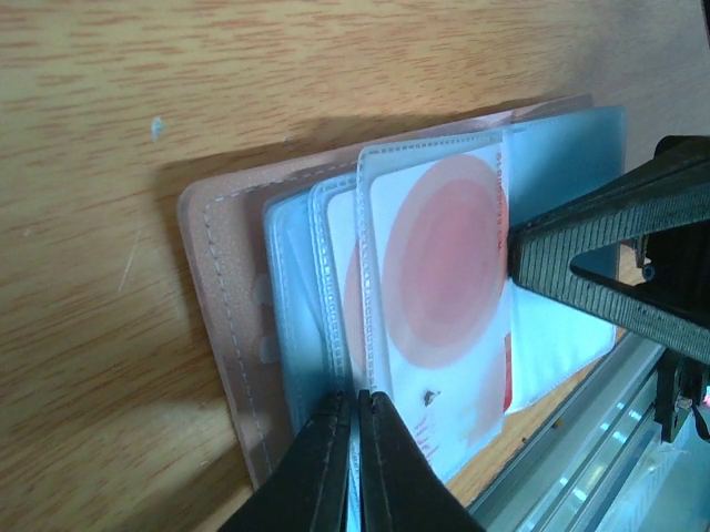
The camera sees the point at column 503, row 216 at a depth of 4.7 in.
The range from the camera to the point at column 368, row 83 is 3.8 in.
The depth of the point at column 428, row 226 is 3.9 in.
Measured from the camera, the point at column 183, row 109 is 2.8 in away.
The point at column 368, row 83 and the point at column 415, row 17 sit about 0.9 in from each other.
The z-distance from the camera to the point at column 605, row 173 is 6.1 in.
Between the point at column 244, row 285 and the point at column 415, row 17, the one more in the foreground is the point at column 244, row 285.
